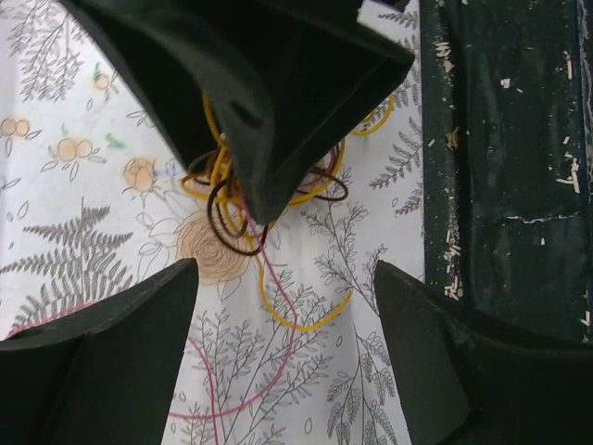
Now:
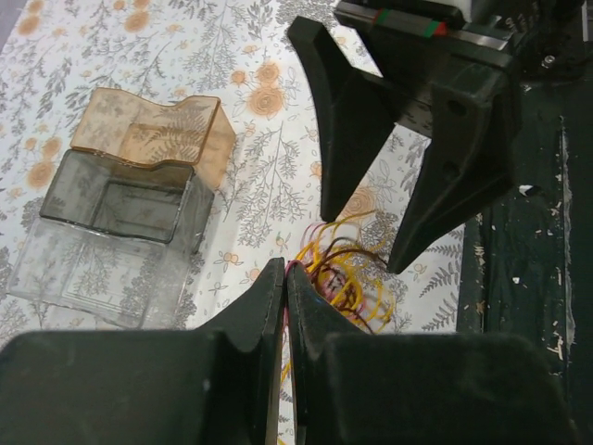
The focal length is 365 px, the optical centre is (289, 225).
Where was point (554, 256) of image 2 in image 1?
[560, 33]
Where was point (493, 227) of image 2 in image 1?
[464, 1]
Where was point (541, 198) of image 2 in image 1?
out of view
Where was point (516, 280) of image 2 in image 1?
[506, 83]
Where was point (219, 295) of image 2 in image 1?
[6, 199]
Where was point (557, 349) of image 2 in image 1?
[571, 180]
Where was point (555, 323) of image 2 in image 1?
[566, 140]
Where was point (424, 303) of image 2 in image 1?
[369, 144]
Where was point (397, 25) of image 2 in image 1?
moved
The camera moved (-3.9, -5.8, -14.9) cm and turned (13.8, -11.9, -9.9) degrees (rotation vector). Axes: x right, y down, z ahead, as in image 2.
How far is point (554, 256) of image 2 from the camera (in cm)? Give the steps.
In image 1: (560, 33)
Lens distortion: small
Without the rotation = (560, 33) rotated by (-13.8, 11.9, 9.9) degrees = (695, 167)
Shift in x = 695 - 554 = 141 px
Pixels from centre = 695 - 289 = 406 px
Depth = (focal length · move right - pixels from centre · move ahead) / shift = (365 · (-3.9) - 406 · (-14.9)) / 141 = (-1423.5 - (-6049.4)) / 141 = 4625.9 / 141 = 32.8 cm
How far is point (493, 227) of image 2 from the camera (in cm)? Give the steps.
In image 1: (464, 1)
Lens distortion: small
Without the rotation = (464, 1) rotated by (-13.8, 11.9, 9.9) degrees = (574, 126)
Shift in y = 126 - 227 = -101 px
Pixels from centre = 126 - 225 = -99 px
Depth = (focal length · move down - pixels from centre · move ahead) / shift = (365 · (-5.8) - (-99) · (-14.9)) / (-101) = (-2117 - 1475.1) / (-101) = -3592.1 / (-101) = 35.6 cm
